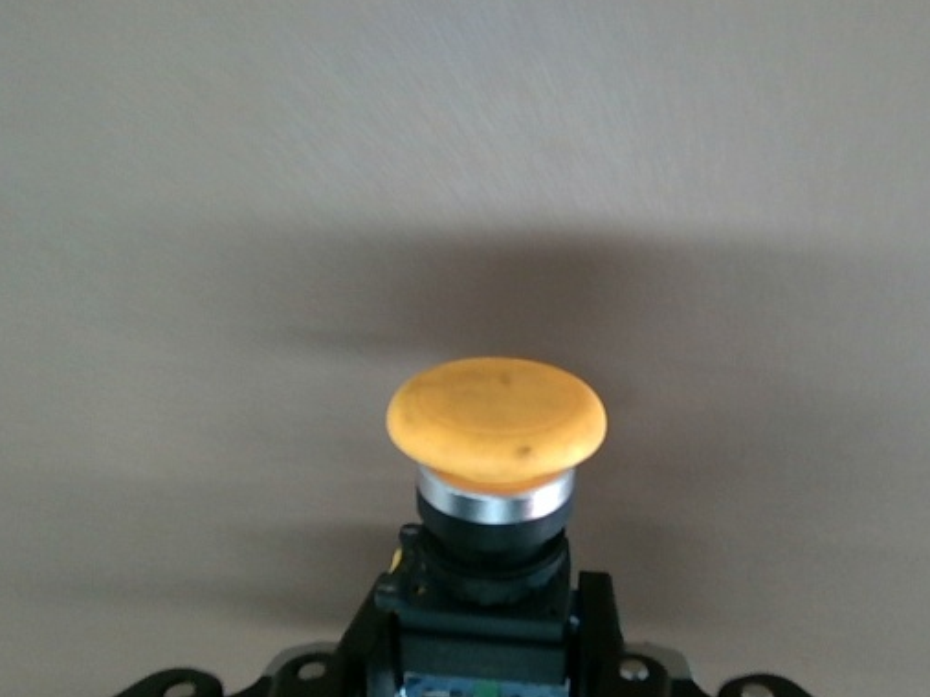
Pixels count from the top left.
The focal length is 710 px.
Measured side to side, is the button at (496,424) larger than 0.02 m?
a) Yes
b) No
a
